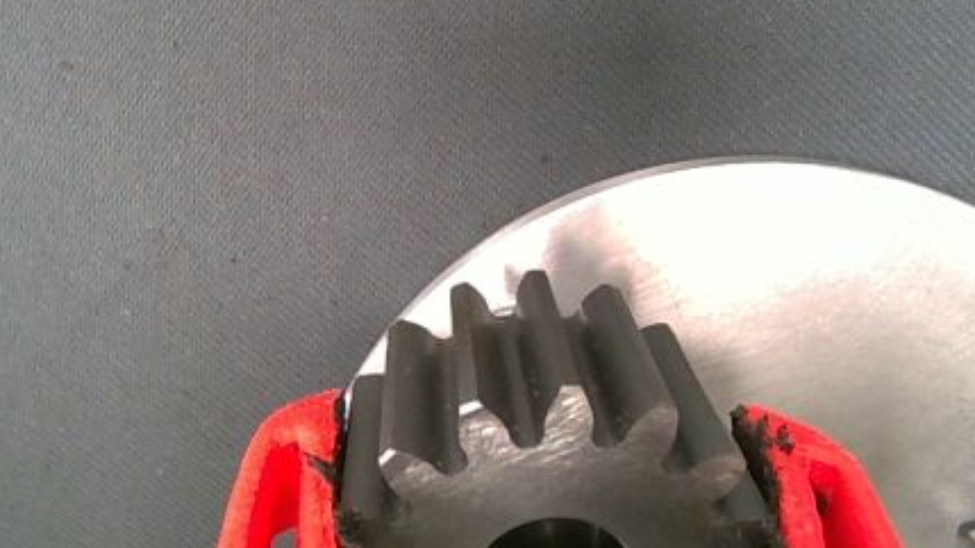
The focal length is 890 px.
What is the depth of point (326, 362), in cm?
14.2
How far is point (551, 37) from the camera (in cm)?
13.1
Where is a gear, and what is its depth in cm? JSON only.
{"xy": [546, 480], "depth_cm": 7.7}
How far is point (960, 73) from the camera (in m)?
0.133
